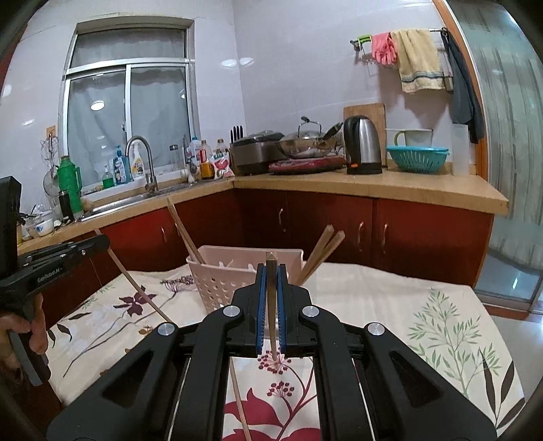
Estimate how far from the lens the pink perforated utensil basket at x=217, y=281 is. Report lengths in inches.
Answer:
Close to 12.0 in.
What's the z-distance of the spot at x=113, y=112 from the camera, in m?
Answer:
About 1.066 m from the camera.
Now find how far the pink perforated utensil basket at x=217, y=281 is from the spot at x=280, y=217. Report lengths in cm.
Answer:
Around 59.4 cm, point to point.
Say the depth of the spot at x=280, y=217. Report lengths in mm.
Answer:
Estimated at 879 mm.
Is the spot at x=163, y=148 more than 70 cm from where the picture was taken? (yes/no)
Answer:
yes
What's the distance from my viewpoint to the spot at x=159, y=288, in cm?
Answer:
Estimated at 48.4 cm.
